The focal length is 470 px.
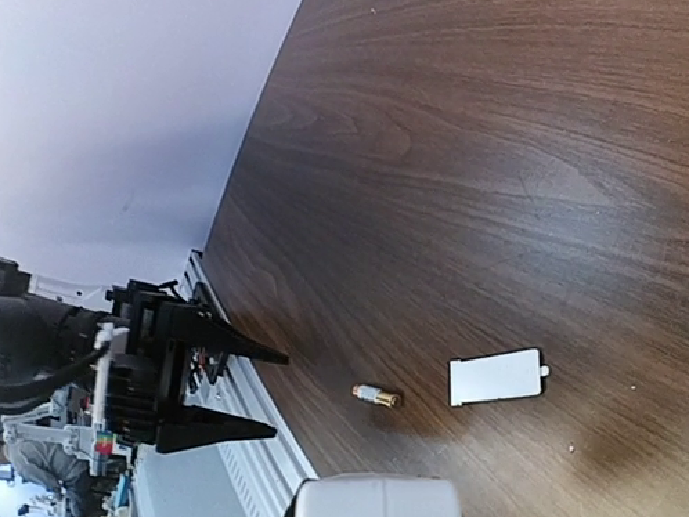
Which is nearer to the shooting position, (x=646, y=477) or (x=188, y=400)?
(x=646, y=477)

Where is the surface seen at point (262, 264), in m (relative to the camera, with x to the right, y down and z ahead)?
(-0.095, 0.007, 0.539)

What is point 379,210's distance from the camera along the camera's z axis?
36.8 centimetres

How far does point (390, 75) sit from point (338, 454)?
1.070 feet

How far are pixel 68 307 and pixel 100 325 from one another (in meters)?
0.03

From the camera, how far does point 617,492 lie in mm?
167

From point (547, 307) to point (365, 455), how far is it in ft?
0.56

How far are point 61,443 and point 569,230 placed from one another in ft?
4.99

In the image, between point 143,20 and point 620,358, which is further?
point 143,20

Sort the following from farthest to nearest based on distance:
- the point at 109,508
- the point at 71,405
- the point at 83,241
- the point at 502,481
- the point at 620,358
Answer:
the point at 109,508 > the point at 71,405 > the point at 83,241 > the point at 502,481 > the point at 620,358

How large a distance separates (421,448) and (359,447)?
2.53 inches

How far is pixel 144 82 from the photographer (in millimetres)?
673

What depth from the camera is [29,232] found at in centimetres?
66.8

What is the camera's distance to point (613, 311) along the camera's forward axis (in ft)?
0.63

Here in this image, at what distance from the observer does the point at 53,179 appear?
66.0 centimetres

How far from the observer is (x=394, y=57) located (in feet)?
1.33

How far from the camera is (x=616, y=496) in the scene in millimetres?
166

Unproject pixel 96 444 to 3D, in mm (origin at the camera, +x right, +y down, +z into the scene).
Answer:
(-566, 422, 909)

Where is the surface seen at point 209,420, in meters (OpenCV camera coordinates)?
(-0.089, 0.106, 0.288)

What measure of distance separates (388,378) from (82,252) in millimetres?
635

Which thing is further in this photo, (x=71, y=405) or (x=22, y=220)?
(x=71, y=405)

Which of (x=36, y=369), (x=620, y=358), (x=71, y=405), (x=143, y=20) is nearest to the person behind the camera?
(x=620, y=358)

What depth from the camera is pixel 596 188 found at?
21.4cm
